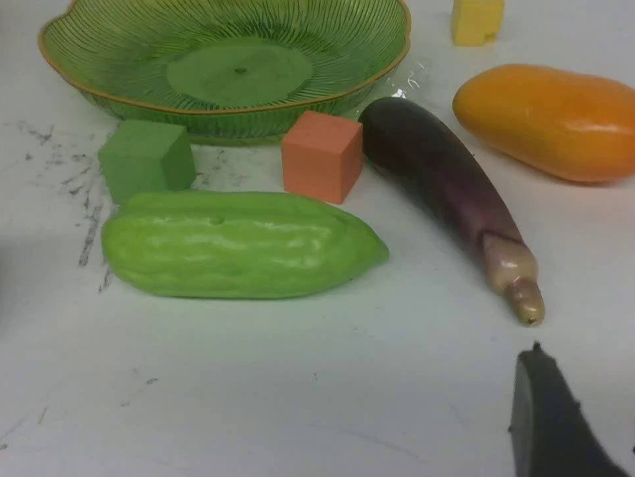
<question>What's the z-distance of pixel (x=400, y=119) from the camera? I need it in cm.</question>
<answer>34.0</answer>
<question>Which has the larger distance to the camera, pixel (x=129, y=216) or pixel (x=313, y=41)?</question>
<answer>pixel (x=313, y=41)</answer>
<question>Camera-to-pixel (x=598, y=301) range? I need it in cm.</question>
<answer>28.4</answer>
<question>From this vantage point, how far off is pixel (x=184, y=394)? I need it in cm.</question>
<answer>25.5</answer>
